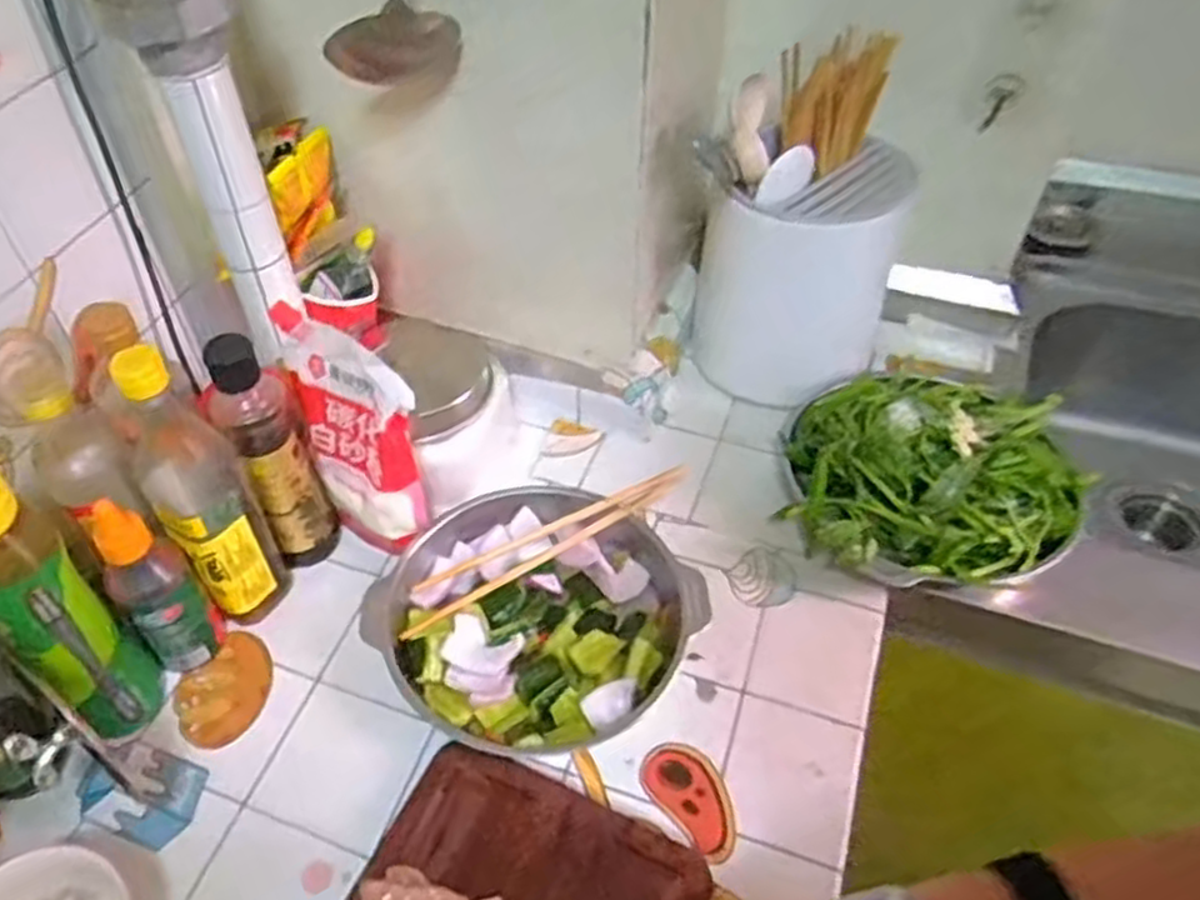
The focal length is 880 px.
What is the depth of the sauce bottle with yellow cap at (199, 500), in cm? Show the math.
Edges: (119, 350), (269, 612)
Physical size ≈ 21.3 cm
Size in pixels = √((269 - 119)² + (612 - 350)²) = 302 px
Distance = focal length × physical size / size in pixels = 880 × 21.3 / 302 = 62.1 cm
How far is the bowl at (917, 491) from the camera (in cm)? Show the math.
Edges: (789, 479), (1097, 479)
Physical size ≈ 24.7 cm
Size in pixels = 1097 - 789 = 308 px
Distance = focal length × physical size / size in pixels = 880 × 24.7 / 308 = 70.6 cm
